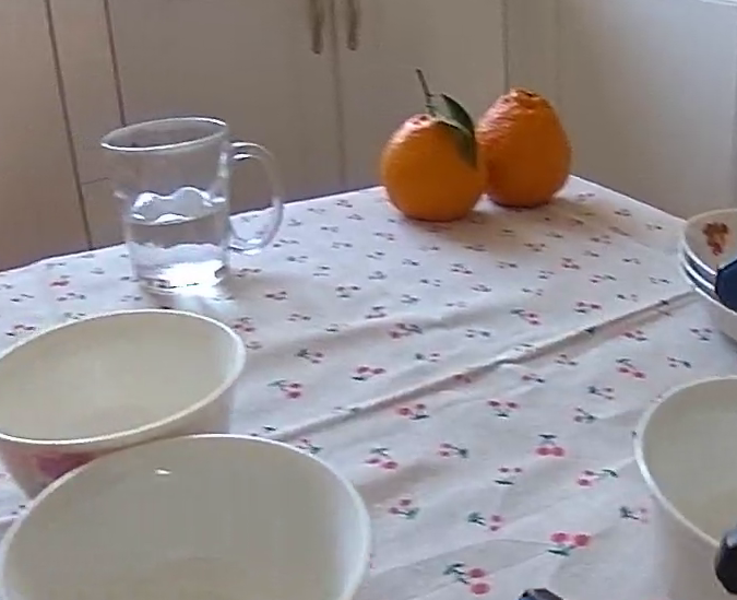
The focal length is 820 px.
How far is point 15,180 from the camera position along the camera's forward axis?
114.7 centimetres

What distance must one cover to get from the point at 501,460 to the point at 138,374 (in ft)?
0.541

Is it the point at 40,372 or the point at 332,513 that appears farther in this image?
the point at 40,372

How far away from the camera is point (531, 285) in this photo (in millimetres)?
507

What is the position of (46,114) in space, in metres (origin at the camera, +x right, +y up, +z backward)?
(-0.474, 0.291, -1.139)

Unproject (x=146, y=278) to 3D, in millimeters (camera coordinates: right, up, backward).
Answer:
(-143, 16, -515)

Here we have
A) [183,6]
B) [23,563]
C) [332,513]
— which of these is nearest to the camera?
[23,563]

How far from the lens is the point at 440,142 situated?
0.586m

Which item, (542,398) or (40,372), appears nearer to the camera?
(40,372)

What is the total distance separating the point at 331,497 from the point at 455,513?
0.083 metres

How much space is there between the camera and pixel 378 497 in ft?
1.056

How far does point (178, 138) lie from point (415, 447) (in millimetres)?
287

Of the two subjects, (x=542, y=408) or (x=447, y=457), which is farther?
(x=542, y=408)

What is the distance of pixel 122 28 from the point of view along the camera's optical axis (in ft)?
3.799

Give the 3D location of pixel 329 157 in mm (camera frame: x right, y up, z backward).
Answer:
(-66, 252, -1430)

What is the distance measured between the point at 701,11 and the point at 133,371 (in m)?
1.104

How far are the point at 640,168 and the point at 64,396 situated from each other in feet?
3.965

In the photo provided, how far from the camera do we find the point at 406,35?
4.669 feet

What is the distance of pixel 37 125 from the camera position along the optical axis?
1137 mm

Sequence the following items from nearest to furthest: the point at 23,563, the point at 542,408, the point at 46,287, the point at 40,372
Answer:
the point at 23,563, the point at 40,372, the point at 542,408, the point at 46,287

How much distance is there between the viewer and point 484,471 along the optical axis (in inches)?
13.32

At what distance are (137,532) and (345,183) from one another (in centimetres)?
124.4

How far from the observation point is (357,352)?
1.430 feet
